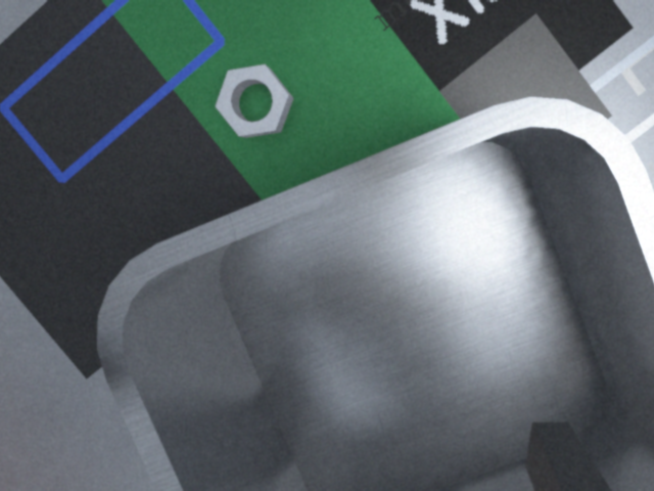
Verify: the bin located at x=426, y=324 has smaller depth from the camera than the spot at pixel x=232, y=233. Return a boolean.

False

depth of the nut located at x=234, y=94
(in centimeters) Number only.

19.0

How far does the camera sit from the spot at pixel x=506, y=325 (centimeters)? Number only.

19.5

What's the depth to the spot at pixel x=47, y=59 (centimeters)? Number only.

20.1

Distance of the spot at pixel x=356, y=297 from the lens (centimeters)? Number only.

19.8

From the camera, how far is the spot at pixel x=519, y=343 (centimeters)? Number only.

19.5

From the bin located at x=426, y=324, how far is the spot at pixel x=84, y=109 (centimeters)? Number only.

12.8

